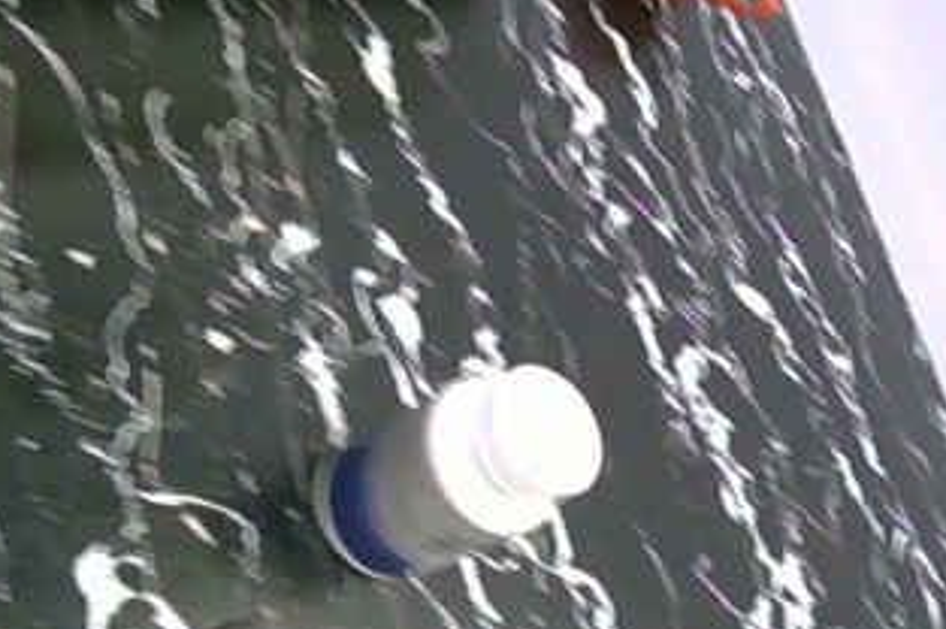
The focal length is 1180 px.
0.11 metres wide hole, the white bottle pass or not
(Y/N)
Y

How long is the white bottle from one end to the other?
0.095 metres

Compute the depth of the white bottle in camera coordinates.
0.344 metres

